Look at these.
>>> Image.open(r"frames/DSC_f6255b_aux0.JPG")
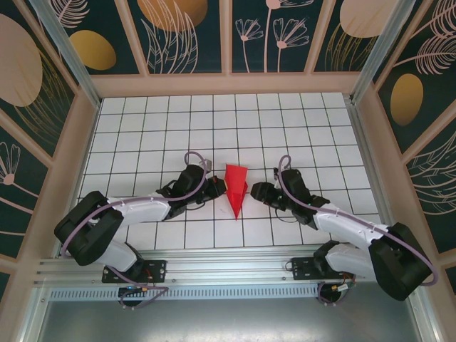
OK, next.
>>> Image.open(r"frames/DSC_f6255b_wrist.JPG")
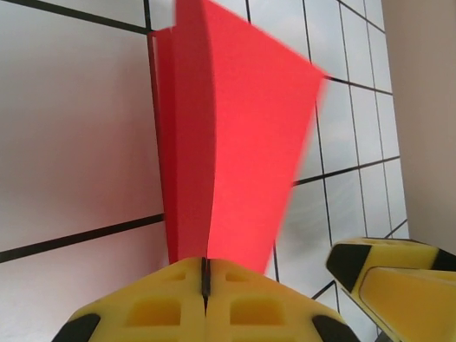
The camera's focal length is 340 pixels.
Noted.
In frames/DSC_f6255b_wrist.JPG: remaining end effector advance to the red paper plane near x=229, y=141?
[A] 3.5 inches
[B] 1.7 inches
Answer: [B] 1.7 inches
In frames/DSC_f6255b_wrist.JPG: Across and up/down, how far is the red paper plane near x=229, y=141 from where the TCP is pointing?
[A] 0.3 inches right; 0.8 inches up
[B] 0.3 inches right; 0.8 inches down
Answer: [A] 0.3 inches right; 0.8 inches up
